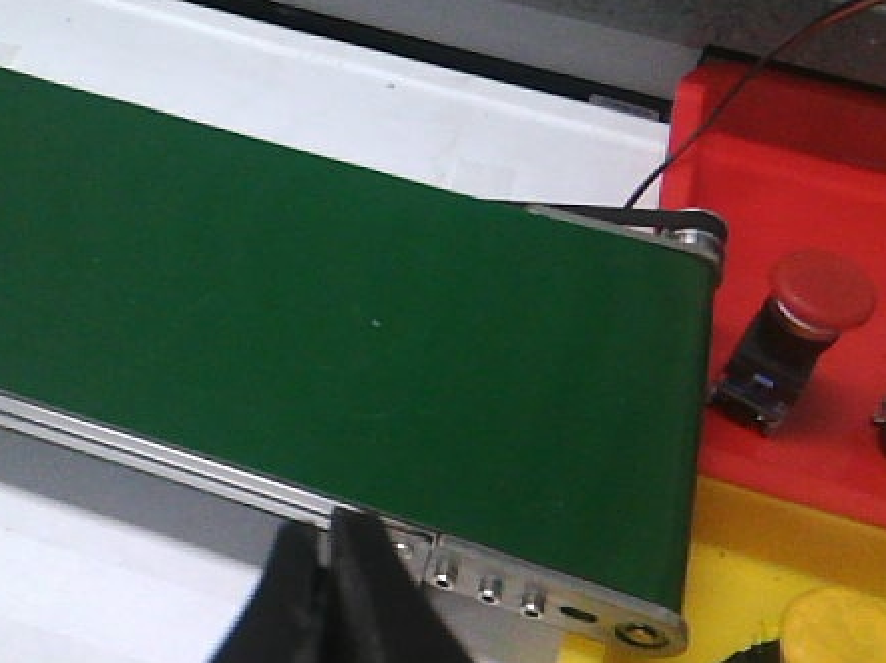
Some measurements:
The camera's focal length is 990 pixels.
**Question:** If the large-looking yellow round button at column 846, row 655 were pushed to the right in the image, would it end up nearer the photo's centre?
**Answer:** No.

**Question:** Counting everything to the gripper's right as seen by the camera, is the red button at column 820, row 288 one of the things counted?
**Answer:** Yes.

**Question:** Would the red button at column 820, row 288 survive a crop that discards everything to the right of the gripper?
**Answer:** No.

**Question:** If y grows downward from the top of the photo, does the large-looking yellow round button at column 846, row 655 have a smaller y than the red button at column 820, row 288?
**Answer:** No.

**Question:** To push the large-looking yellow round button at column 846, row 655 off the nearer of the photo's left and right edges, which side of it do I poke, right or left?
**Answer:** Left.

